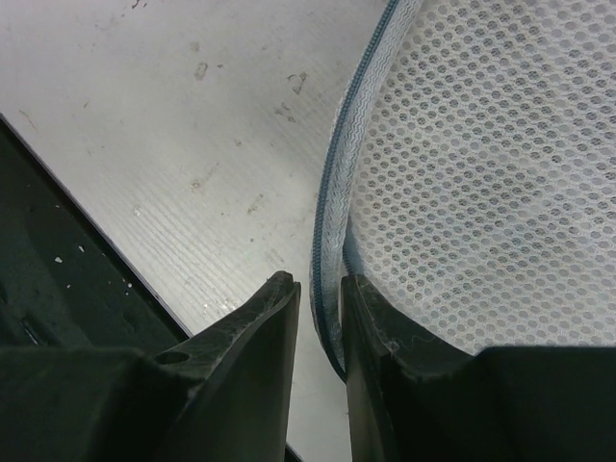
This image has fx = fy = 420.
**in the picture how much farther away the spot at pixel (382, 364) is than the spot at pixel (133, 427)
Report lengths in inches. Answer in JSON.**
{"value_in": 1.3}

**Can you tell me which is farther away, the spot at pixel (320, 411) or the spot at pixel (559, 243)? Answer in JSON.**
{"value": "spot at pixel (320, 411)"}

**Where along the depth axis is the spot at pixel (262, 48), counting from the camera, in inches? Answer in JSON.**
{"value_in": 10.2}

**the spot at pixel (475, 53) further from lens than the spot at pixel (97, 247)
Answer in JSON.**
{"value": false}

